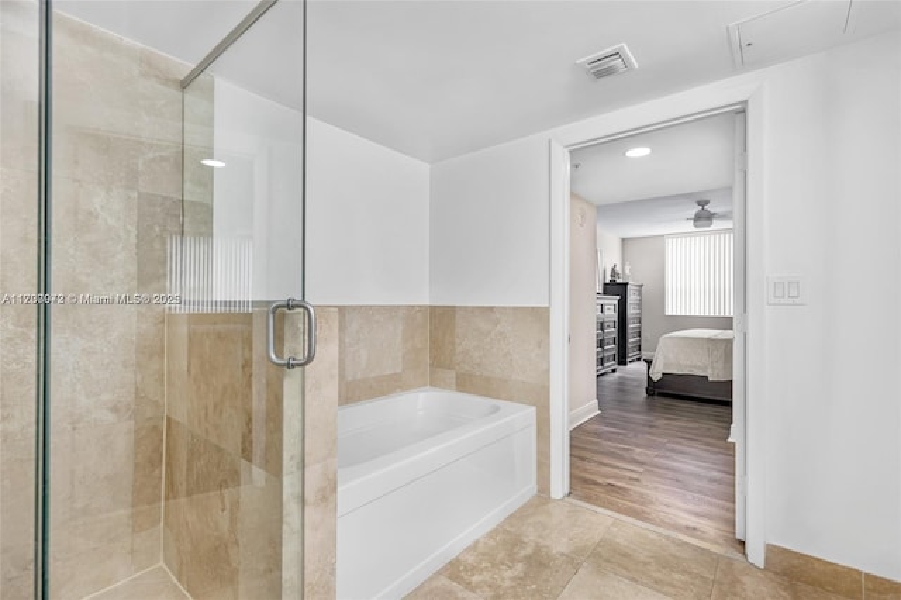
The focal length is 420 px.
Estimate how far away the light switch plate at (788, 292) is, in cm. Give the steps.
Endpoints: (765, 291), (806, 291)
Real size ≈ 17.2 cm
Size in the image = 806 - 765 = 41 px
Depth = focal length × real size / size in the image = 420 × 17.2 / 41 = 176.2 cm
